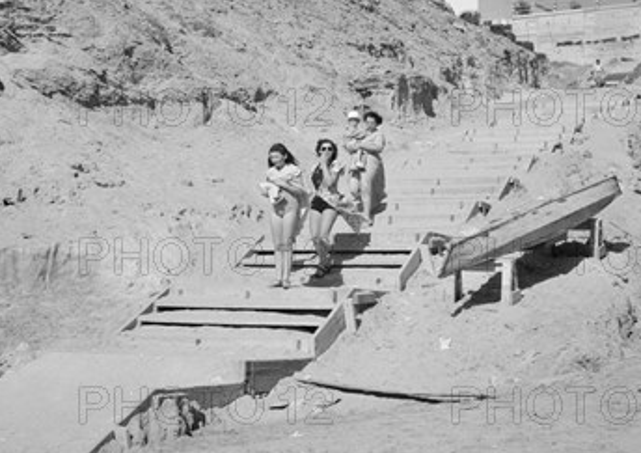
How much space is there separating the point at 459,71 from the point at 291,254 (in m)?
12.6

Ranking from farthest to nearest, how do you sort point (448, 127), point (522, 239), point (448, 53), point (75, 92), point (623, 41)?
point (623, 41) → point (448, 53) → point (448, 127) → point (75, 92) → point (522, 239)

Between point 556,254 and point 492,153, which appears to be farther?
point 492,153

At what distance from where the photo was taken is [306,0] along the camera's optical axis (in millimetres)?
19313

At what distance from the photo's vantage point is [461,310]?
352 inches

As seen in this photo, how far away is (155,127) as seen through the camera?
13.5 m

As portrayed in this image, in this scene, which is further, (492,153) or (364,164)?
(492,153)

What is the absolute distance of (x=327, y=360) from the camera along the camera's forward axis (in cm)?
849

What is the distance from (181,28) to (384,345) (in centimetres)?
846

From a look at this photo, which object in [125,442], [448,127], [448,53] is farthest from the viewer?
[448,53]

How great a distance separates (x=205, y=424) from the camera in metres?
7.67

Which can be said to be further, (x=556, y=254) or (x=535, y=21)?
(x=535, y=21)

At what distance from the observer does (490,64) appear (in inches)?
923

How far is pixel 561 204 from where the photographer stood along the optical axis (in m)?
9.33

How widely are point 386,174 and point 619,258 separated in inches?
163

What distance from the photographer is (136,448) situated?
7.07m

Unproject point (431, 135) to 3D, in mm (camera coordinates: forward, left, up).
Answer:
(17055, -1839, 1522)

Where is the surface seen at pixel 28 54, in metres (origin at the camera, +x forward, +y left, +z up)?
(12.96, 3.78, 2.22)

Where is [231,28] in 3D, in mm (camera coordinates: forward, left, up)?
(16627, 1455, 3252)

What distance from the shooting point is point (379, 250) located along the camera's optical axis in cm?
1035

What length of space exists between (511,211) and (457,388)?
11.7 feet

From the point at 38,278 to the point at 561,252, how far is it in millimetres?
5066

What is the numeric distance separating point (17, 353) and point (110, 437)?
2434mm
